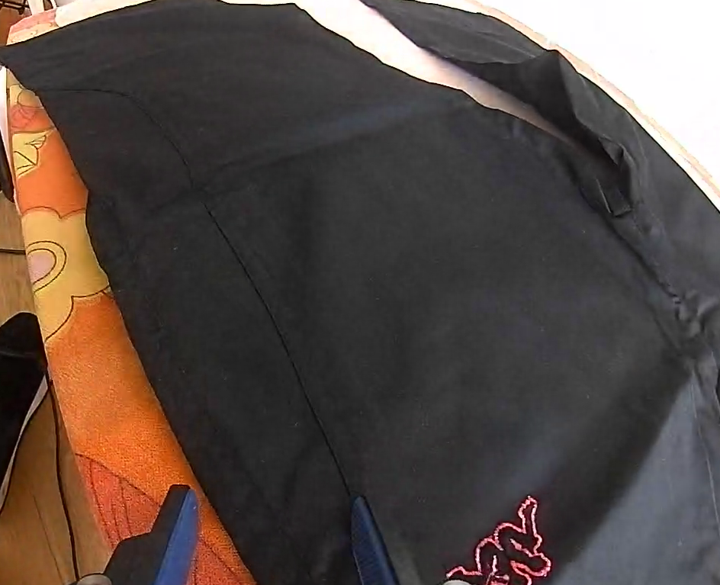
Seen from the camera, point (332, 177) lies further off than point (184, 246) by about 3.3 centimeters.
Looking through the camera, point (101, 114) is about 19.4 centimeters away.
Between point (653, 393) and point (78, 450), the nearer to the camera turns out to be point (78, 450).
In the real scene, point (184, 246) and point (332, 177) are separated by 6.6 centimeters, point to point.
The range from the camera to point (175, 118) is 19.4 centimeters.
